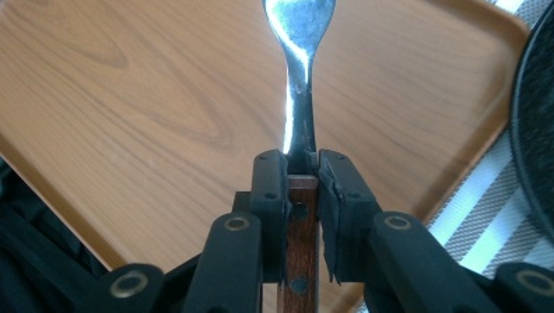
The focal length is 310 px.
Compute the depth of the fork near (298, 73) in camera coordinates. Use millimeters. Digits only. 98
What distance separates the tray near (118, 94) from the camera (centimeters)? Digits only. 22.9
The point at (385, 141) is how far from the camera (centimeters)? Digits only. 18.3
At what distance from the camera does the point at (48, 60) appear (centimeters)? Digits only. 24.8
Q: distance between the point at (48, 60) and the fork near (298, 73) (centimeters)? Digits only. 25.3
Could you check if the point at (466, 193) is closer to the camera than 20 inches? yes
